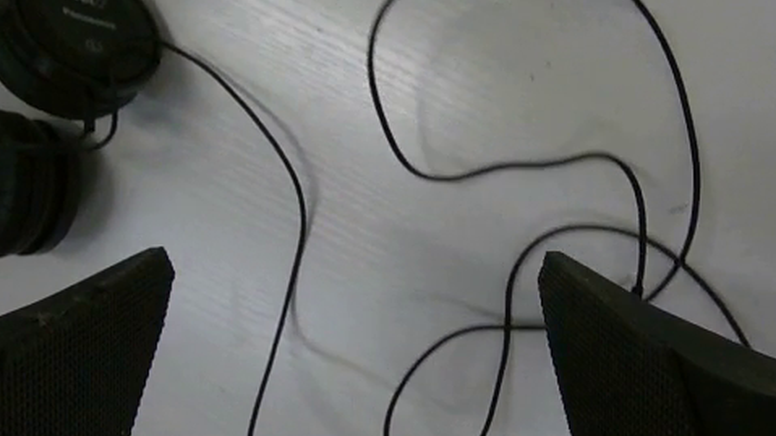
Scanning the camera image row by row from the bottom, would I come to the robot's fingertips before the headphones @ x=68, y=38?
Yes.
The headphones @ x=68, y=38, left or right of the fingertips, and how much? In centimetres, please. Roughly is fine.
Estimate: 12 cm to the left.
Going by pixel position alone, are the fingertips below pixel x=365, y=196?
Yes.
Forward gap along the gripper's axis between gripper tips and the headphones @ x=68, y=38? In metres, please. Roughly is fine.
Something like 0.13 m.
